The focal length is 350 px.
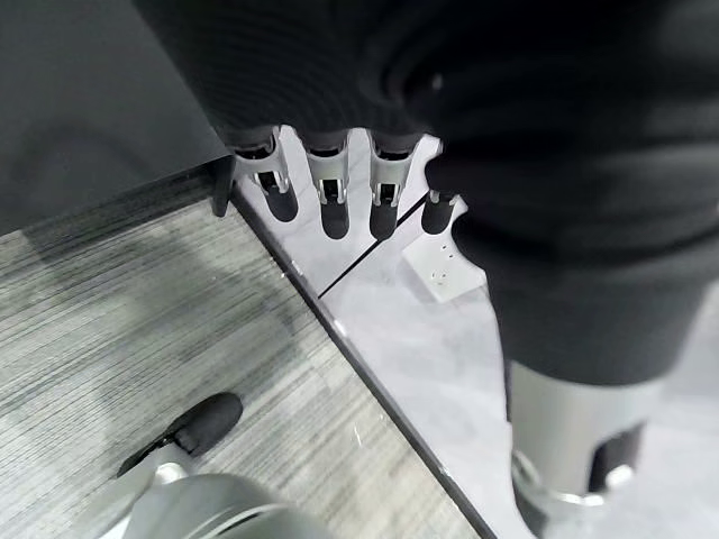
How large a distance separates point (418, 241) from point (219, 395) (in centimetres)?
39.9

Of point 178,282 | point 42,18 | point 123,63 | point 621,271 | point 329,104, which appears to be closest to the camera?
point 621,271

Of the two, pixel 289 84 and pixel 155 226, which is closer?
pixel 289 84

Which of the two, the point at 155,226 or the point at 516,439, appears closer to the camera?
the point at 516,439

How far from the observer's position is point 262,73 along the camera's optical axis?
67mm

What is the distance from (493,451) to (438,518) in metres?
0.26

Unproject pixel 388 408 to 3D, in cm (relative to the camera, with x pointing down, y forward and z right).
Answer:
(23.8, 70.5, 4.0)

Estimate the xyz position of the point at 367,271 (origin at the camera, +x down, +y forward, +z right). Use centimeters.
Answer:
(-2.9, 53.2, 0.0)

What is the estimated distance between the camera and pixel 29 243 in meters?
0.52

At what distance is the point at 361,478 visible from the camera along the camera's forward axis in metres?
0.64

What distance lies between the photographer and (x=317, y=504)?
0.60 meters

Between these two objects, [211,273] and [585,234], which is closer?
[585,234]

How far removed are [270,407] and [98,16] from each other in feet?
1.79

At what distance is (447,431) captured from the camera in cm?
61.4

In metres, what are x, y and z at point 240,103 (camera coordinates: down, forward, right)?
(-0.040, 0.076, -0.028)

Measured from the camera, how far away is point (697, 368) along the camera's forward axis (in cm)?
26.4

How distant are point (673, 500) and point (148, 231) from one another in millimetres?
780

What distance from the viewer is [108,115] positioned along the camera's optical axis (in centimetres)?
25.0

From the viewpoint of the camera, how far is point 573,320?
0.06m

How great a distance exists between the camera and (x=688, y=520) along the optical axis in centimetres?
33.8

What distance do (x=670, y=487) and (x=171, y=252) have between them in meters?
0.73

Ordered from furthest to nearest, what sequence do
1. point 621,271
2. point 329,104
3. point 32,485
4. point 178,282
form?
point 178,282
point 32,485
point 329,104
point 621,271

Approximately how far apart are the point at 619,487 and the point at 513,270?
55mm
